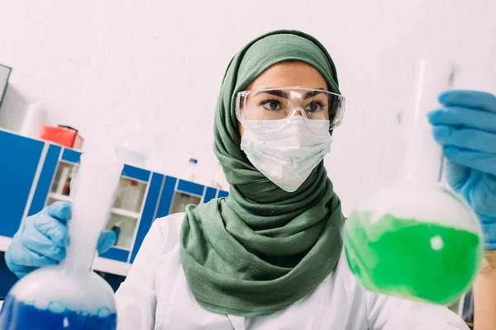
> Which sits in front relative to the camera, the spot at pixel 331,261 or the blue latex glove at 45,240?
The blue latex glove at 45,240.
> The white surgical mask at 286,148 is how far from the camera in centimeters?
82.9 centimeters.
> What's the depth to the spot at pixel 469,238 in centimeters?
50.9 centimeters.
> Looking at this photo, what's the depth of the spot at pixel 253,151 in centimeters?
85.3 centimeters.
